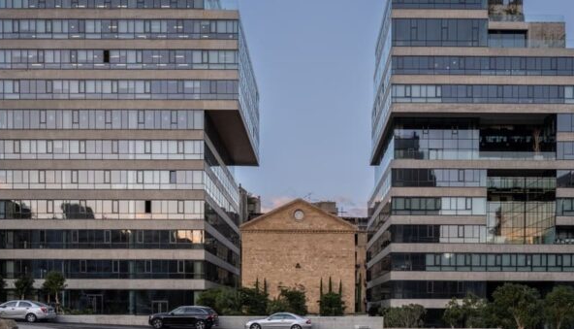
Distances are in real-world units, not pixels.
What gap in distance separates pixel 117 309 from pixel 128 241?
24.4ft

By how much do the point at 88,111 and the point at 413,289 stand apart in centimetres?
4112

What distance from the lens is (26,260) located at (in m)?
79.9

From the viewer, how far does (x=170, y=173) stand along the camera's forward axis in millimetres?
80285

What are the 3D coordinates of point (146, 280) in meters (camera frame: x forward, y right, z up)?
(79.63, -15.34, -12.73)

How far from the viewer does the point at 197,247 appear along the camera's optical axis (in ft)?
264

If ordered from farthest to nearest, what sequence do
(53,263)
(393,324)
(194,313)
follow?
1. (53,263)
2. (393,324)
3. (194,313)

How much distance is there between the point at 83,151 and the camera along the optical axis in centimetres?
8037

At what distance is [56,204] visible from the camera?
80.3 m

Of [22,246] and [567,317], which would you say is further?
[22,246]

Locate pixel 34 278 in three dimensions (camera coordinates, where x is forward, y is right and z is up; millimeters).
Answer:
(79444, -27506, -12344)

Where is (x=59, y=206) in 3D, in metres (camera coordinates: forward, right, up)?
(80.26, -25.10, -4.59)

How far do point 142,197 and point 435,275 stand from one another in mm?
33609

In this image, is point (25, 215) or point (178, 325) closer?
point (178, 325)

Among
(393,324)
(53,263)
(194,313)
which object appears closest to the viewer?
(194,313)

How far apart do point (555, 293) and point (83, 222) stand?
49653mm

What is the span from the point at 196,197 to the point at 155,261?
8.27 metres

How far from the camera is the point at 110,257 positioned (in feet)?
262

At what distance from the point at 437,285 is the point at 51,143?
45.6 meters

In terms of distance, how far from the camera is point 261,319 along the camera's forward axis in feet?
168

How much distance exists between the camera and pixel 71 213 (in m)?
80.2

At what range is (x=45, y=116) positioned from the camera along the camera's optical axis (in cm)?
8043

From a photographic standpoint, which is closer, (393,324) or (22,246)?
(393,324)
